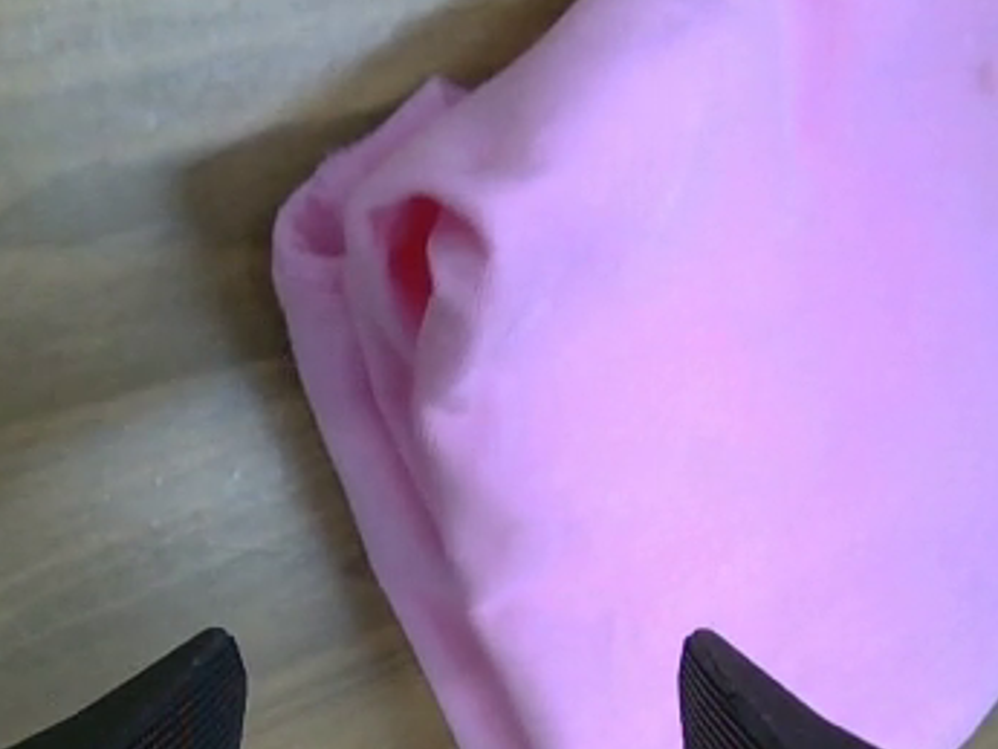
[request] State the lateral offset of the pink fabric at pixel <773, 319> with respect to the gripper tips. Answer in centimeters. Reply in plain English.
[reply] Measured left/right from the fingertips, the pink fabric at pixel <773, 319> sits 6.0 cm right.
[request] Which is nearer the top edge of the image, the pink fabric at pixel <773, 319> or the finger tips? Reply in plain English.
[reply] The pink fabric at pixel <773, 319> is nearer the top of the image than the finger tips.
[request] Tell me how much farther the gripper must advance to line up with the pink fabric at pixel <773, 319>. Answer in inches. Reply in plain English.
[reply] Moving straight along its axis, the tool tip reaches the level of the pink fabric at pixel <773, 319> after 3.6 in.
